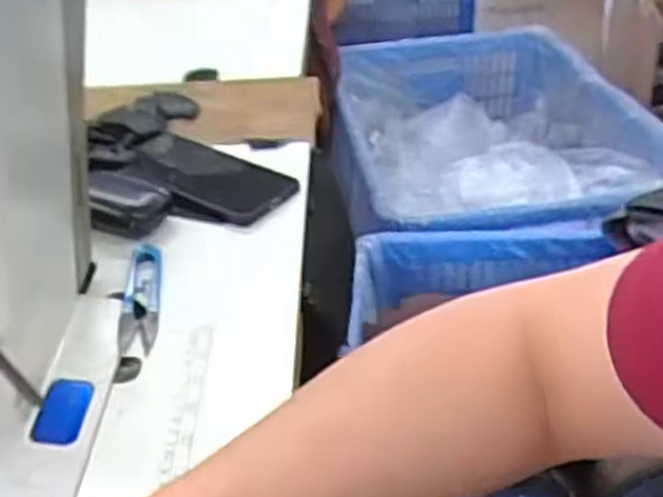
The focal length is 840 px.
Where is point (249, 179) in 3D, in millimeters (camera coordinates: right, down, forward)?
(-69, -58, 704)

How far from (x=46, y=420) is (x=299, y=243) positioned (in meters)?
0.23

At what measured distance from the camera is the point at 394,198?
47.13 inches

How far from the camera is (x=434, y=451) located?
1.177 feet

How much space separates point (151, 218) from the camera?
66.1cm

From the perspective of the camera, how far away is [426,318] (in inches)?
14.95

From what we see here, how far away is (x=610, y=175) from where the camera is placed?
1223 mm

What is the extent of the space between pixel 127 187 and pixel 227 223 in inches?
3.48

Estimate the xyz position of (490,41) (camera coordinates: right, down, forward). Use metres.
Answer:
(0.350, -0.457, 1.869)

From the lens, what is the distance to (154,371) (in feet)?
1.74

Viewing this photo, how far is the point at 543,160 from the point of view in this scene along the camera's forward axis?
1.29 meters

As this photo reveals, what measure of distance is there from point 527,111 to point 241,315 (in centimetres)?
129.1

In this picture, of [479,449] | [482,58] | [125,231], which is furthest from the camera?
[482,58]

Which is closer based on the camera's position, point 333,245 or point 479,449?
point 479,449

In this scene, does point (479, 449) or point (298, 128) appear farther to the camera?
point (298, 128)

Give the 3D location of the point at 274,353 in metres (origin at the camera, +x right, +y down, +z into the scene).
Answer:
(-0.040, 0.073, 0.587)

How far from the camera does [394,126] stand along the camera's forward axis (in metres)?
1.59

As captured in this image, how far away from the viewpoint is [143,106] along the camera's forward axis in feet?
2.65

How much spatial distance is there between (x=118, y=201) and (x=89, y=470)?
0.25 meters

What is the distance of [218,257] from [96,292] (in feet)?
0.30

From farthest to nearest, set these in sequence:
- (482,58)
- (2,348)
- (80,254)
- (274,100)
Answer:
1. (482,58)
2. (274,100)
3. (80,254)
4. (2,348)

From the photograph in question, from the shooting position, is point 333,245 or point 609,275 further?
point 333,245

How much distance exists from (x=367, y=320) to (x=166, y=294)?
34.4 cm
